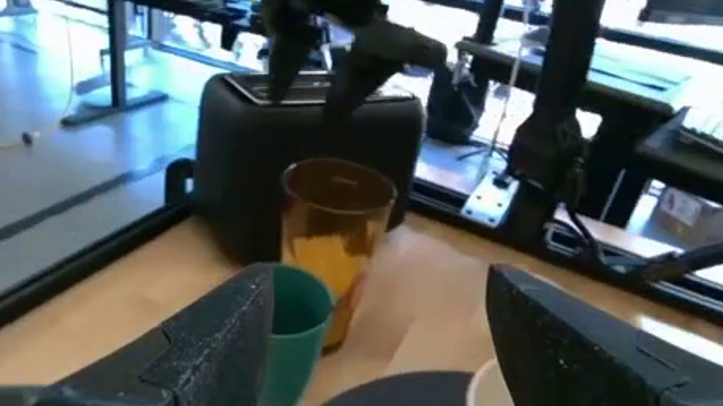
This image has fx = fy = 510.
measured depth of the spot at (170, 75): 364 cm
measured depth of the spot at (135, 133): 274 cm
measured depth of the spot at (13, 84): 298 cm
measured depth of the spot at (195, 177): 57 cm
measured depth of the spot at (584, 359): 7 cm
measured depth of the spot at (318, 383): 43 cm
